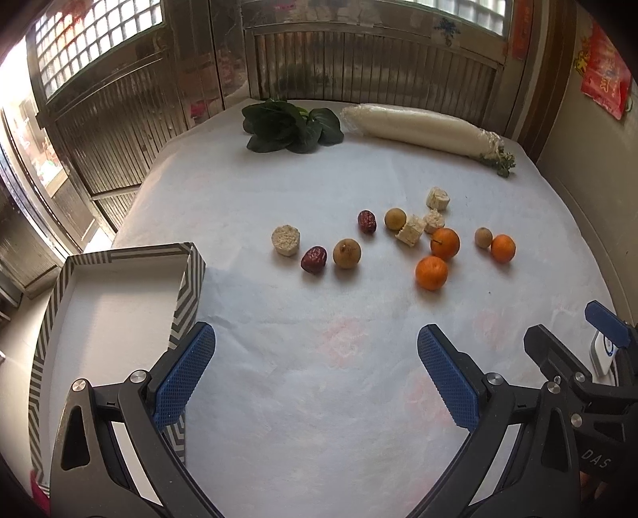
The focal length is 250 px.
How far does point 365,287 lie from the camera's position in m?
0.22

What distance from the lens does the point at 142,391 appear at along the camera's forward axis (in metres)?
0.06

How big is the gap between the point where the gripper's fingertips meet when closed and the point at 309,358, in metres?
0.07

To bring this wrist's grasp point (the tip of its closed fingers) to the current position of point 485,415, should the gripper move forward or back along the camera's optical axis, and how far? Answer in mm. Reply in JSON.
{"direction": "back", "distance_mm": 83}

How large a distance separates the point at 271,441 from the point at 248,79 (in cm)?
65.2

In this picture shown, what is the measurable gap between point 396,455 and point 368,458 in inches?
0.86

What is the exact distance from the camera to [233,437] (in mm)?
142

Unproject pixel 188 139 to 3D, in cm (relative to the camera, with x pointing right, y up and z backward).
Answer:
(-27.0, 25.5, -42.4)

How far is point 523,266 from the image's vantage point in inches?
9.02

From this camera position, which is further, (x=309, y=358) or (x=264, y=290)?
(x=264, y=290)

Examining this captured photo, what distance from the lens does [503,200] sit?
30.2 cm

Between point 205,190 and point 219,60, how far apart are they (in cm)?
38.4

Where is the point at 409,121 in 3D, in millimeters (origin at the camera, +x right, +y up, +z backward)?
(156, 232, -342)

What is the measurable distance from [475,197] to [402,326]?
24.7 cm

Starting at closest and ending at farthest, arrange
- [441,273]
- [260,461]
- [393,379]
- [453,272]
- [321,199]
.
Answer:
[260,461]
[393,379]
[441,273]
[453,272]
[321,199]

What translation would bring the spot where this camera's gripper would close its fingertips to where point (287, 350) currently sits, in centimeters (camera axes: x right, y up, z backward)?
(-2.2, -3.7, -5.5)

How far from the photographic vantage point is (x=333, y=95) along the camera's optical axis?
497 millimetres

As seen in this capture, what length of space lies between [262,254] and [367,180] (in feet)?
0.57

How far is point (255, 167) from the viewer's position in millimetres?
338

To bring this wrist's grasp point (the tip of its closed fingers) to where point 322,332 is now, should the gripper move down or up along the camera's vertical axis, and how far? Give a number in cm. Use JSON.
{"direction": "down", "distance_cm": 2.5}

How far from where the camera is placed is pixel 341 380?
0.562 feet

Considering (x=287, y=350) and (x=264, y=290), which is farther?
(x=264, y=290)

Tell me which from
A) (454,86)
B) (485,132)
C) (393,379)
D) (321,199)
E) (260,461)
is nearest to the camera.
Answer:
(260,461)

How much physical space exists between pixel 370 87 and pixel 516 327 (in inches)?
22.30

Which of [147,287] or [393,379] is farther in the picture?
[147,287]

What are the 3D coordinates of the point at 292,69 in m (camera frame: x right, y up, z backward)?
(-0.055, 0.445, -0.443)

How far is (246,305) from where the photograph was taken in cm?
21.0
